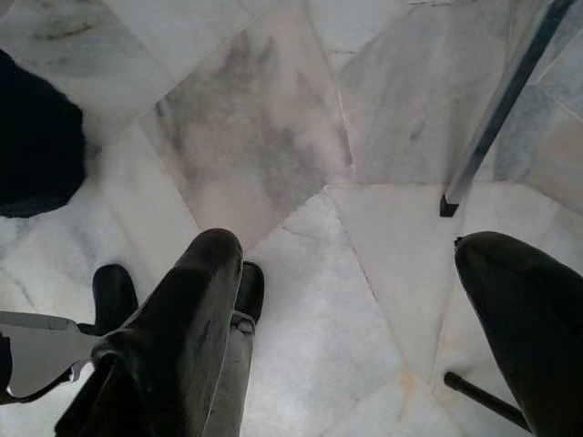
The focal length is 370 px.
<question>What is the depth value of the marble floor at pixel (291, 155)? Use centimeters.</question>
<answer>About 62.1cm.</answer>
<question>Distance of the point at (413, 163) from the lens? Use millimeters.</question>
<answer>About 611mm.</answer>
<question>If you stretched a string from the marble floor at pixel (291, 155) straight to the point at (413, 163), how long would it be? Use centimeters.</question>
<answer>About 20.4cm.</answer>
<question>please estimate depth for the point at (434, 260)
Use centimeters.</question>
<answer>About 60.7cm.</answer>
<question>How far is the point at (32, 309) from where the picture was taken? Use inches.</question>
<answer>About 24.8in.</answer>
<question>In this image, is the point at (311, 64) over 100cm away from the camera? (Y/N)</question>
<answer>N.</answer>
